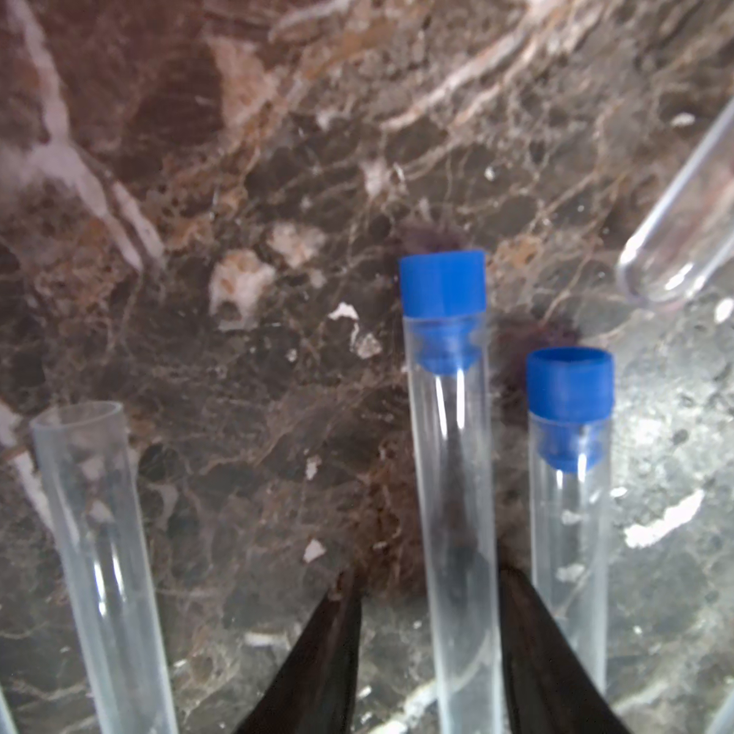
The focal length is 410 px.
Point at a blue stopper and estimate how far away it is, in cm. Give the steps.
Location: (569, 373)
Opposite edges: (529, 410), (611, 409)
Size in pixels = √((611 − 529)² + (410 − 409)²) = 82 px
Actual size ≈ 1.5 cm
Distance from the camera = focal length × actual size ÷ size in pixels = 410 × 1.5 ÷ 82 = 7.5 cm
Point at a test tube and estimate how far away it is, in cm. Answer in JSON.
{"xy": [442, 281], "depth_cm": 7.1}
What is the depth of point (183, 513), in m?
0.098
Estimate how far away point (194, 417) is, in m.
0.092
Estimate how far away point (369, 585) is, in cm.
9.8
